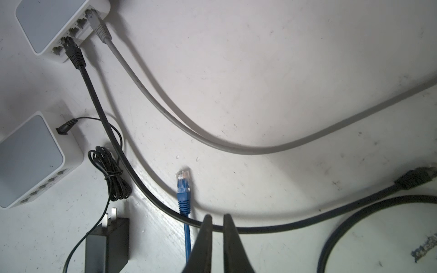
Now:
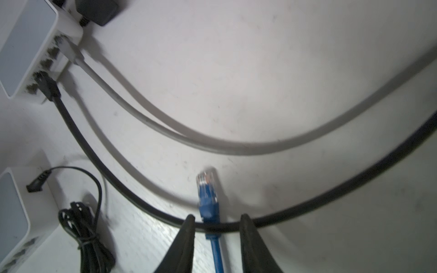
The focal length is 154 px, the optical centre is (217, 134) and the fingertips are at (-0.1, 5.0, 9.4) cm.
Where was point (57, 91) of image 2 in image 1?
[83, 61]
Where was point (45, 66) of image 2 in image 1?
[71, 32]
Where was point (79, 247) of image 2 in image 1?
[105, 178]
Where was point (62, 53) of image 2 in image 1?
[89, 24]
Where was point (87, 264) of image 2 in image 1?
[113, 189]
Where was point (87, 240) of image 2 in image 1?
[113, 173]
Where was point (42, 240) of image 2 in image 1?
[68, 172]
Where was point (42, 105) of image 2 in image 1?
[63, 64]
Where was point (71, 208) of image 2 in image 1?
[97, 150]
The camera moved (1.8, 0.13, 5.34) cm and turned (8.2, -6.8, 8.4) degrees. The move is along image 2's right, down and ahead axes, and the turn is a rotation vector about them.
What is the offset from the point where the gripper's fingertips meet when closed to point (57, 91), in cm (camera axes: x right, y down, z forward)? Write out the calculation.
In image 1: (83, 61)
Lens distortion: small
Corrected for the turn = (83, 61) rotated by (-8.2, 6.8, -8.4) degrees = (111, 108)
Shift in x = 111 - 57 = 54 px
Pixels from centre = 111 - 217 = -106 px
Depth = (focal length × move right - pixels from centre × move ahead) / shift = (154 × 1.8 - (-106) × 5.34) / 54 = (277.2 - (-566.04)) / 54 = 843.24 / 54 = 15.6 cm
Right of the camera ≈ -16.3 cm
Down from the camera ≈ -4.1 cm
Offset = (right, down, depth) - fingertips = (-16.3, -4.1, 15.6) - (-0.1, 5.0, 9.4) = (-16.2, -9.1, 6.2) cm
Is that point where the fingertips would close? no
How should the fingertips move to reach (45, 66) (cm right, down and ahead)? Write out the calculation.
In image 1: (71, 32)
Lens distortion: small
Corrected for the turn = (71, 32) rotated by (-8.2, 6.8, -8.4) degrees = (101, 86)
Shift in x = 101 - 45 = 56 px
Pixels from centre = 101 - 217 = -116 px
Depth = (focal length × move right - pixels from centre × move ahead) / shift = (154 × 1.8 - (-116) × 5.34) / 56 = (277.2 - (-619.44)) / 56 = 896.64 / 56 = 16.0 cm
Right of the camera ≈ -18.0 cm
Down from the camera ≈ -6.6 cm
Offset = (right, down, depth) - fingertips = (-18.0, -6.6, 16.0) - (-0.1, 5.0, 9.4) = (-17.9, -11.6, 6.6) cm
Is that point where the fingertips would close? no
